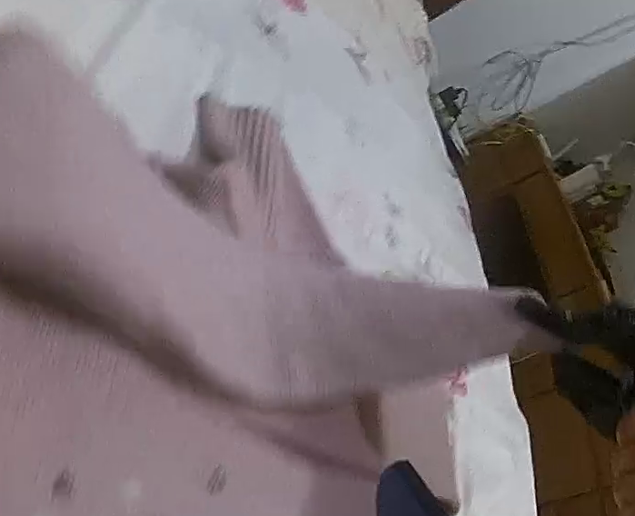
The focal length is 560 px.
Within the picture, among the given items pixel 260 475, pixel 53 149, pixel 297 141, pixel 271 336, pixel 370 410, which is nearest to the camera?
pixel 53 149

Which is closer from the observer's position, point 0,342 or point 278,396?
point 0,342

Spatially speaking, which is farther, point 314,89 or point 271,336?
point 314,89

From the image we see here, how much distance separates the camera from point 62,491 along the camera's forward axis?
0.184m

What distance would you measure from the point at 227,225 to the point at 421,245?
0.403 m

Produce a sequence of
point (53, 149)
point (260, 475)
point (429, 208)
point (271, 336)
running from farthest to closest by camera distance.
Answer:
point (429, 208) > point (271, 336) > point (260, 475) > point (53, 149)

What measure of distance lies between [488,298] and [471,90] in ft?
6.819

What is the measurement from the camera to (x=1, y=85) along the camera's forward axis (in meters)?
0.241

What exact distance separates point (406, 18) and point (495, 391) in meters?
1.133

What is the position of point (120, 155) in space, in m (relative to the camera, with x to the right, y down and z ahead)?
(-0.108, -0.059, 0.296)

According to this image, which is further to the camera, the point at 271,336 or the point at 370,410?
the point at 370,410

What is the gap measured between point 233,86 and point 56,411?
1.215ft

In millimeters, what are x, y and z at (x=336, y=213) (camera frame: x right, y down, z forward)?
(19, -43, 552)

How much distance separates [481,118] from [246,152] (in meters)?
2.147

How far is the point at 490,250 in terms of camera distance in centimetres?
217.6

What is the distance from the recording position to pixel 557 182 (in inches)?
84.63

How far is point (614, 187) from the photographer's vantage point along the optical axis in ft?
8.201

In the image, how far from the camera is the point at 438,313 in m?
0.357

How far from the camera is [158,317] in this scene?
26.3cm

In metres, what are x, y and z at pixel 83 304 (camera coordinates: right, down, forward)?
(-0.103, 0.020, 0.232)

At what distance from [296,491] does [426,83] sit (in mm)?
1446

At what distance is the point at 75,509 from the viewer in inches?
7.30

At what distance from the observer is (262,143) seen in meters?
0.462
